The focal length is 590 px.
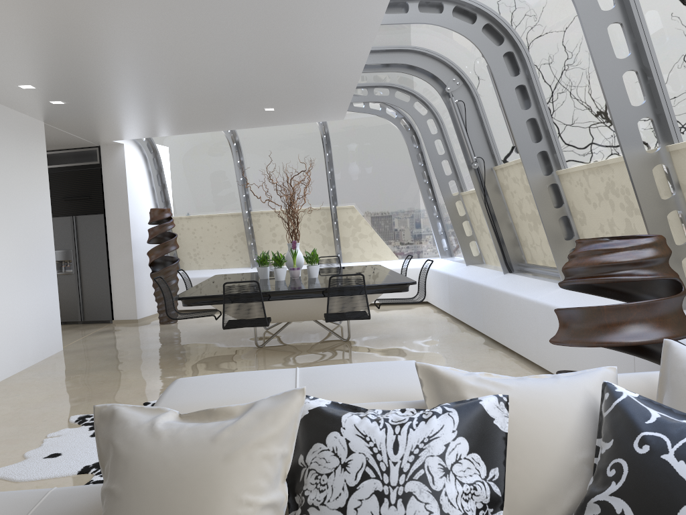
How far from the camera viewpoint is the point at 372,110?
895 centimetres

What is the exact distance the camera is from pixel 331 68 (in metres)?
5.75

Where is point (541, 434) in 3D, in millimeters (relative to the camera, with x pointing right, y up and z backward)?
(506, -449, -1513)

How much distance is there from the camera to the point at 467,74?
6.36m

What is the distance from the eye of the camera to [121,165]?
959 centimetres

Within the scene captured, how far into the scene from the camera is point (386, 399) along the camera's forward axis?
185cm

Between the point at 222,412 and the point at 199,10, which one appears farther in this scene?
the point at 199,10

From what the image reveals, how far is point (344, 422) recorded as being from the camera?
4.88ft

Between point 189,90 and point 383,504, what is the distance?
226 inches

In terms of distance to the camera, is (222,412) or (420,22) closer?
(222,412)

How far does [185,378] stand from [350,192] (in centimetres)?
816

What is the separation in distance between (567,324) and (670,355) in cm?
123

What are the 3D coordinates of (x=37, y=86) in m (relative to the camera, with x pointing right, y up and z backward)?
(-2.97, 1.66, -5.77)

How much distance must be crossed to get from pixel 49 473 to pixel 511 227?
502cm

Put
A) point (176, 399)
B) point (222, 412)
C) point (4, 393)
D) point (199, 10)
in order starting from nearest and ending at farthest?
point (222, 412) < point (176, 399) < point (199, 10) < point (4, 393)

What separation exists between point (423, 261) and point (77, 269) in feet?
18.9

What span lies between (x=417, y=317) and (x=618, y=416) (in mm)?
7140

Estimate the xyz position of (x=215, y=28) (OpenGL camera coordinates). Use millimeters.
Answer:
(-957, 1715, -4453)

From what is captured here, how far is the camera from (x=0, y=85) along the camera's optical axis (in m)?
5.67

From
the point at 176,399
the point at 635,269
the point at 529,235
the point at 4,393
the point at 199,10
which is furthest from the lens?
the point at 529,235

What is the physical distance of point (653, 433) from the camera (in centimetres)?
134

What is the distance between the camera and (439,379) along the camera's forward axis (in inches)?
65.4

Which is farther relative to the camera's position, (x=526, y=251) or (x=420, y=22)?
(x=526, y=251)
